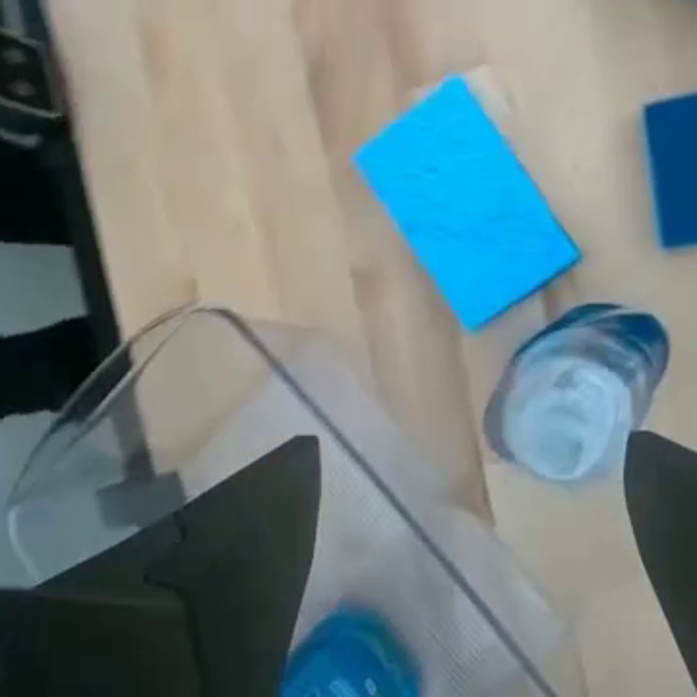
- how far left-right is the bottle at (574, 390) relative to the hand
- 2.6 cm right
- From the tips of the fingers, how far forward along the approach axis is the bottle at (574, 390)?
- 3.7 cm
